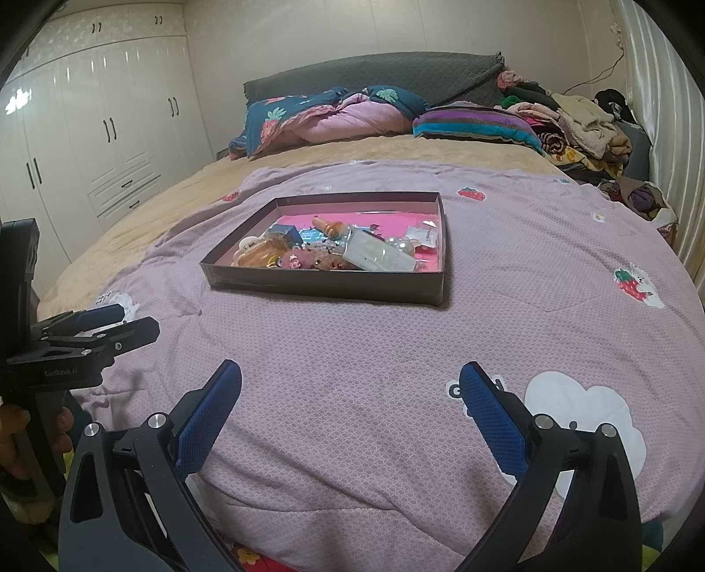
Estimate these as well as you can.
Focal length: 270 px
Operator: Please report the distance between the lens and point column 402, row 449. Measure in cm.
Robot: About 15.6 centimeters from the camera.
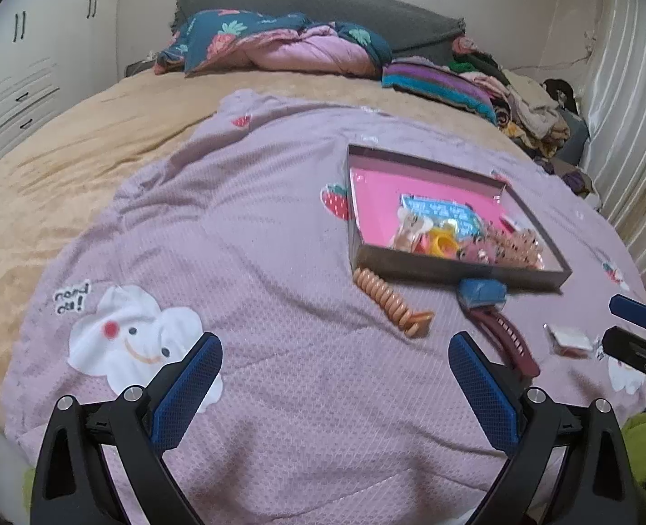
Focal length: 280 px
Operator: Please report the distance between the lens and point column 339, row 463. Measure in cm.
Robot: About 14.3 centimeters from the camera.
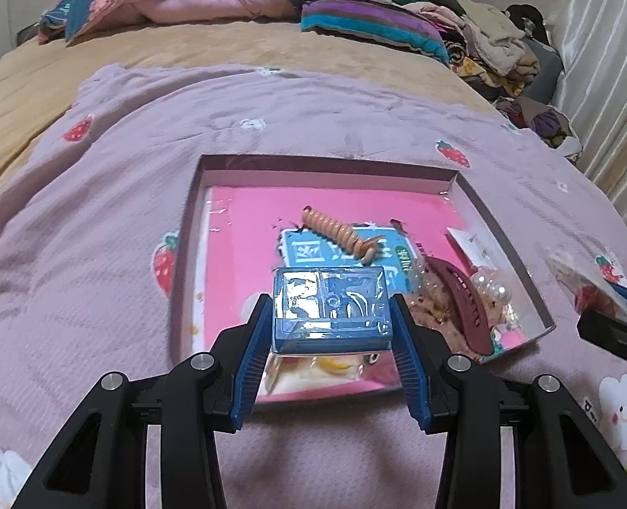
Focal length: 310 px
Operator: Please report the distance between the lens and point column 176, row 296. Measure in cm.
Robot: About 19.3 centimeters from the camera.
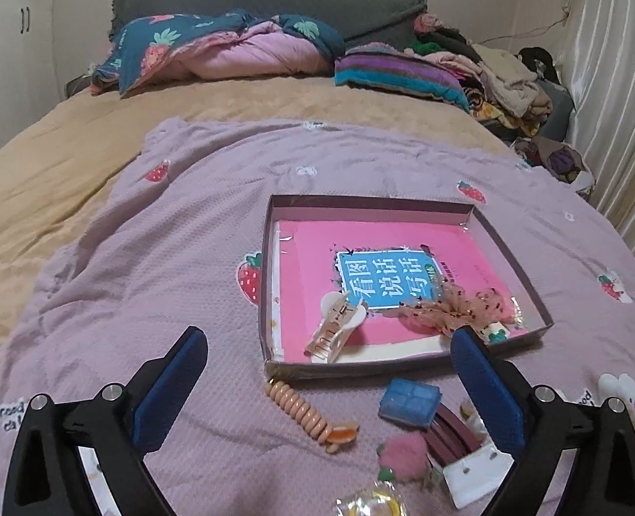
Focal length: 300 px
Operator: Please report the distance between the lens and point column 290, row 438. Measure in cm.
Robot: About 19.7 centimeters from the camera.
